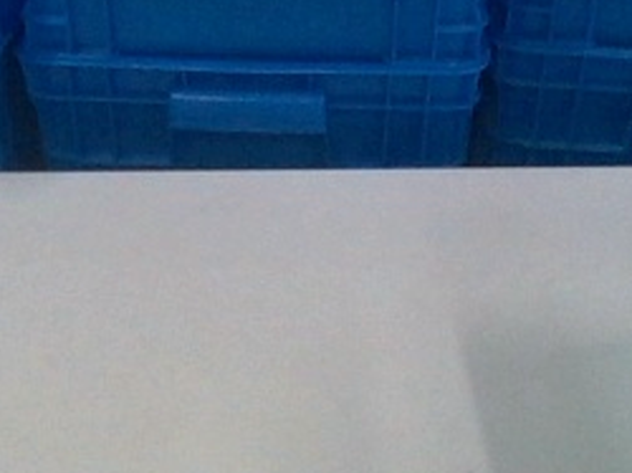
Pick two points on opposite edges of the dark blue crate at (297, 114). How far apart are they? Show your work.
Physical size ≈ 29.4 cm
Edges: (38, 111), (470, 117)
Apparent size = √((470 - 38)² + (117 - 111)²) = 432 px
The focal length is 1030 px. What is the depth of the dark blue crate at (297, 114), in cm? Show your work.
Distance from the camera = focal length · physical size / apparent size = 1030 · 29.4 / 432 = 70.1 cm
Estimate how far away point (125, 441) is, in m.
0.446
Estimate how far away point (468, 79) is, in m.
0.678
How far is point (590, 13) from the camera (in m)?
0.689
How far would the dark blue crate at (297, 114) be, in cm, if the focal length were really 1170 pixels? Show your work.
Distance from the camera = focal length · physical size / apparent size = 1170 · 29.4 / 432 = 79.6 cm
